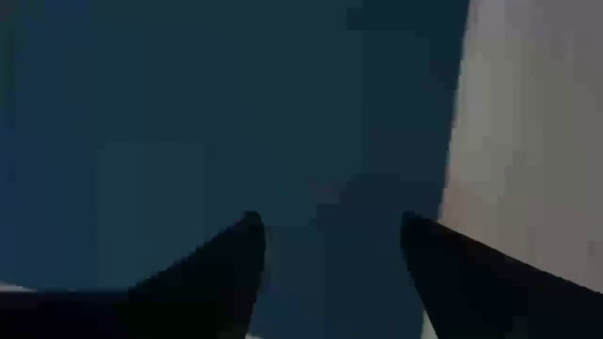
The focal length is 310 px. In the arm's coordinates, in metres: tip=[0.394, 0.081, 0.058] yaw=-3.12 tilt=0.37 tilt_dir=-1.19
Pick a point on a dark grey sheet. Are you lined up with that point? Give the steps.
Dark grey sheet: at (236, 113)
Spot straight below the gripper: (337, 207)
Error right in the picture ≈ -0.056 m
Error up in the picture ≈ 0.052 m
Picture right, in the arm's axes = (cos(yaw), sin(yaw)) = (cos(-3.12), sin(-3.12)) = (-1.000, -0.022)
Picture up, in the arm's axes = (-sin(yaw), cos(yaw)) = (0.022, -1.000)
Move = error right × picture right + error up × picture up = -0.056 × (-1.000, -0.022) + 0.052 × (0.022, -1.000) = (0.057, -0.051) m
Goal = tip + move = (0.394, 0.081) + (0.057, -0.051) = (0.451, 0.030) m
Length of the move = √(0.057² + (-0.051)²) = 0.076 m
Lined up (within 0.02 m)? 0.076 ≥ 0.02, so no
